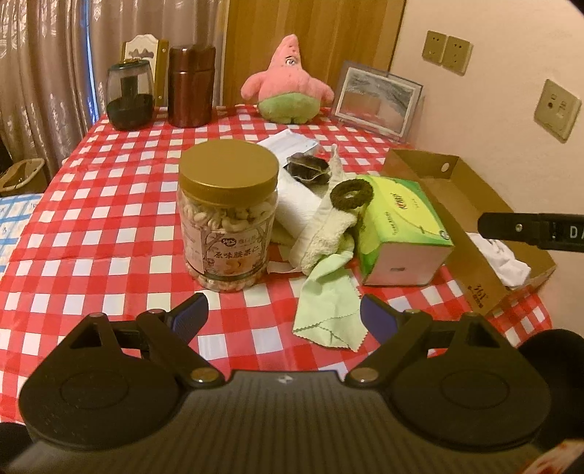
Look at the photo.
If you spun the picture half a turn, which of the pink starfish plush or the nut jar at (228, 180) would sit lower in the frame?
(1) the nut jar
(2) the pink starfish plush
(2) the pink starfish plush
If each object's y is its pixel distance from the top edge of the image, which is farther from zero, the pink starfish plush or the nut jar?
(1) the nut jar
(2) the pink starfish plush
(1) the nut jar
